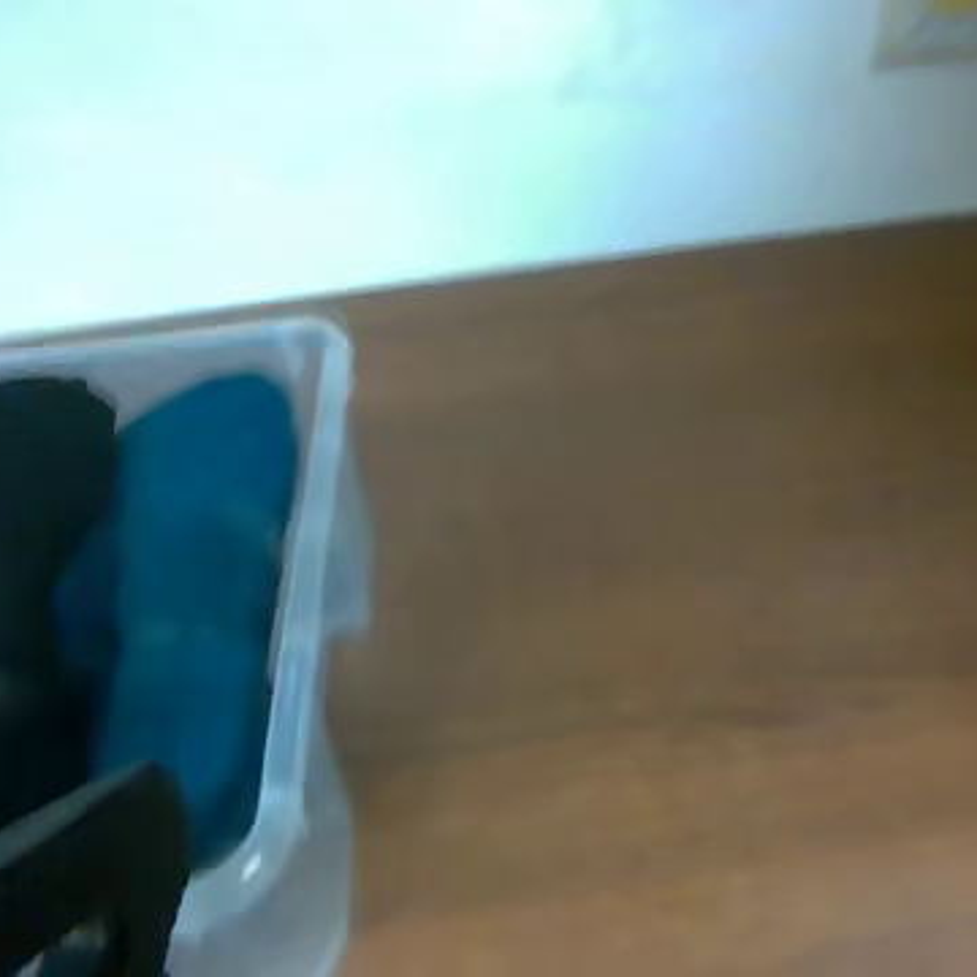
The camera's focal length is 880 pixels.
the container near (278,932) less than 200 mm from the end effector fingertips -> no
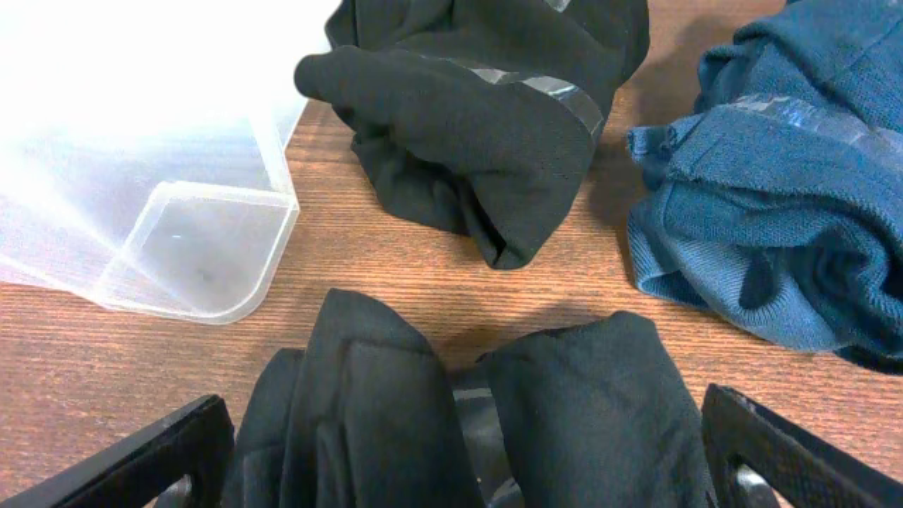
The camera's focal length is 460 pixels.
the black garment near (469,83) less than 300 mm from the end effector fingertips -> yes
